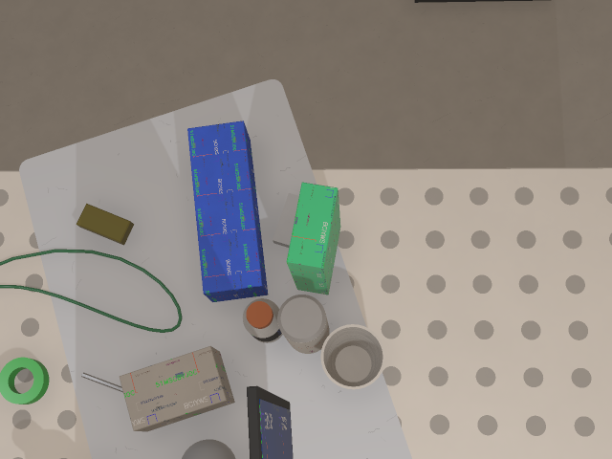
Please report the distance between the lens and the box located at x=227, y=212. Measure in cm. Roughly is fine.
I'd estimate 100 cm.
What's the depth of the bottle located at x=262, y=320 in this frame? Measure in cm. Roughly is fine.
Its depth is about 94 cm.
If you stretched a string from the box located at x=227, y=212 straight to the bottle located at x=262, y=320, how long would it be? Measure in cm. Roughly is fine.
14 cm or so.
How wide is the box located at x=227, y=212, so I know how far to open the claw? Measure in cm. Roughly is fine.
7 cm or so.
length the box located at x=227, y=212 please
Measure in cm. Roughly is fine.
Approximately 22 cm.
